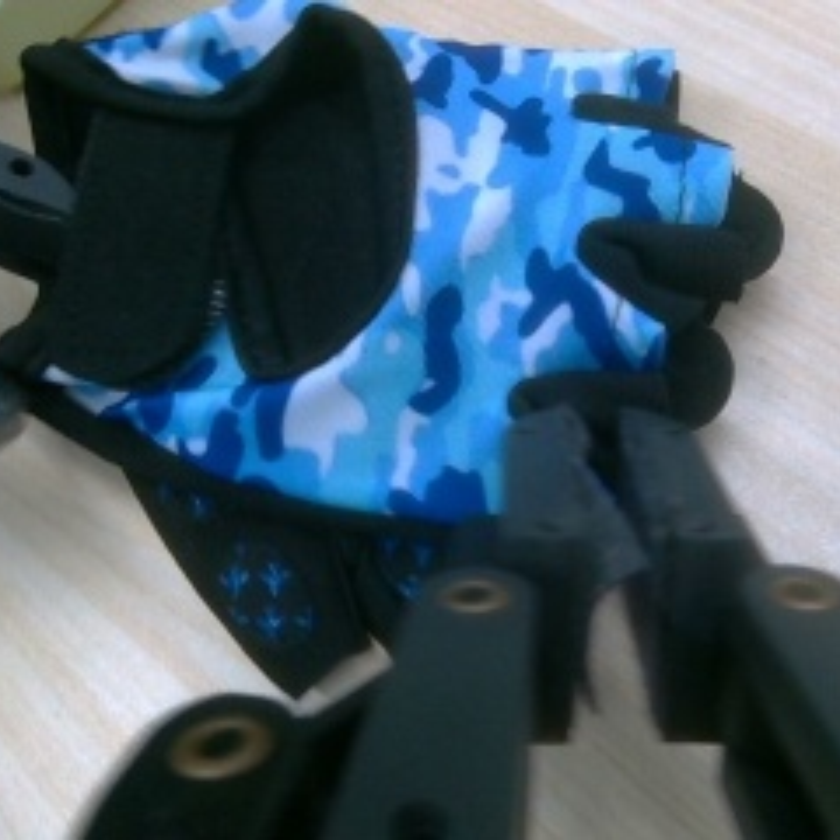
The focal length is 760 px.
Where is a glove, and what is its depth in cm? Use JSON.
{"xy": [414, 236], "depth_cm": 11.1}
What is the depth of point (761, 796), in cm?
6.3
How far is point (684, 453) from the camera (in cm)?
8.4
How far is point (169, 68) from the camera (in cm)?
12.2
